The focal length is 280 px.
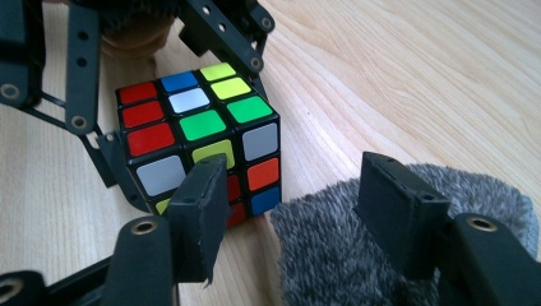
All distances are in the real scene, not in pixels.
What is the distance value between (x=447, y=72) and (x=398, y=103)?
7.1 cm

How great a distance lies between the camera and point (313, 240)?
0.378ft

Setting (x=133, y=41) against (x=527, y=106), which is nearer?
(x=133, y=41)

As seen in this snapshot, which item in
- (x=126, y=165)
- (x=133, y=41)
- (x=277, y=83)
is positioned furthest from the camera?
(x=277, y=83)

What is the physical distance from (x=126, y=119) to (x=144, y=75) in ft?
0.42

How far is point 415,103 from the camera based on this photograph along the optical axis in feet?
0.71

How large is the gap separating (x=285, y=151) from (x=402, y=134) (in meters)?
0.09

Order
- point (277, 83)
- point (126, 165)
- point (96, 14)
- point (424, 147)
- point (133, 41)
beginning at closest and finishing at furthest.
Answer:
point (126, 165)
point (96, 14)
point (133, 41)
point (424, 147)
point (277, 83)

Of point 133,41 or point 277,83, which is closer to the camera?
point 133,41

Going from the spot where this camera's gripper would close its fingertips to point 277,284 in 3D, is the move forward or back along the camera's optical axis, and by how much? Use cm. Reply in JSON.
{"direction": "forward", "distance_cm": 2.2}

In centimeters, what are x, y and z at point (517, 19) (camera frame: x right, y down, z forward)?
(27.5, -14.8, 30.7)

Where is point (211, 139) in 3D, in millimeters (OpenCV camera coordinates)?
(-19, -4, 90)

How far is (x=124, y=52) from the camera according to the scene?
0.17 metres

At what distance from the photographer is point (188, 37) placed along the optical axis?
165mm

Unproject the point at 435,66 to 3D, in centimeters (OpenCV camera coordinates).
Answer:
(14.8, -7.7, 24.6)

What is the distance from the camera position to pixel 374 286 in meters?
0.11

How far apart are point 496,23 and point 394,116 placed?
0.21 meters

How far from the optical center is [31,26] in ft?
0.33

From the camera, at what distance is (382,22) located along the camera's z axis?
11.03 inches

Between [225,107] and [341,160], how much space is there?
0.09 meters

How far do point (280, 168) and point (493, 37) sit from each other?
29.6 cm

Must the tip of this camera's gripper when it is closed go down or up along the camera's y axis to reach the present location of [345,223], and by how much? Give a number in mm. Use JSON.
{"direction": "down", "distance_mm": 24}

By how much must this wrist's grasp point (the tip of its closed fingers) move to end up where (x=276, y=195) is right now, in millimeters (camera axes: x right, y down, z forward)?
(-6, 16, 32)

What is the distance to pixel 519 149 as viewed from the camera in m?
0.20

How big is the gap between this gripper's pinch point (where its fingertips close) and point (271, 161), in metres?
0.02

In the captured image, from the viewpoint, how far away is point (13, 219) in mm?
140

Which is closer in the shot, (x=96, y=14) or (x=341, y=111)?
(x=96, y=14)
